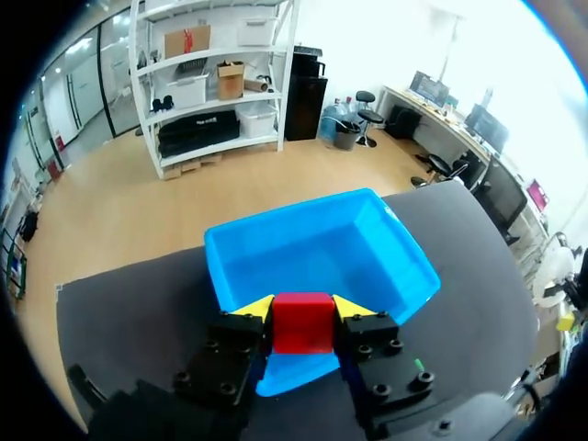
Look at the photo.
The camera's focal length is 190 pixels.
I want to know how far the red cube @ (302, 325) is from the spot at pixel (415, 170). 231.9 cm
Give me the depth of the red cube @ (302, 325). The camera is 10.3 cm from the red cube @ (302, 325).
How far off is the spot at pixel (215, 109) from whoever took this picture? 139.2 cm from the camera.
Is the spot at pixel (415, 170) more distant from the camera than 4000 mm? nope
